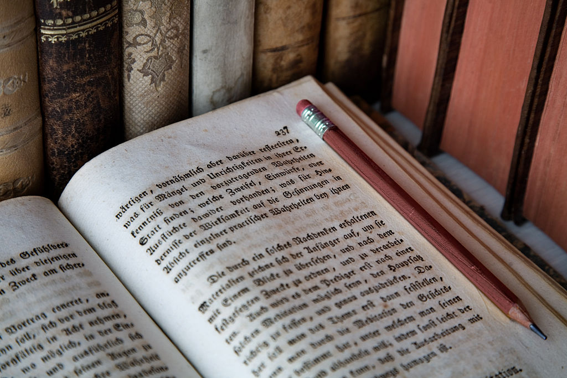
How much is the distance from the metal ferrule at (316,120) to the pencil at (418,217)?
about 6.6 centimeters

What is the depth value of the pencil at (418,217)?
about 37.0 centimeters

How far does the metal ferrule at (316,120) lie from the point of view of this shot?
about 40.4 centimeters

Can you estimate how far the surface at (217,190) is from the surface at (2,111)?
about 8.9 centimeters

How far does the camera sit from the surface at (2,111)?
about 36.6 centimeters

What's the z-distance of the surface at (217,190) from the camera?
about 37.5 centimeters

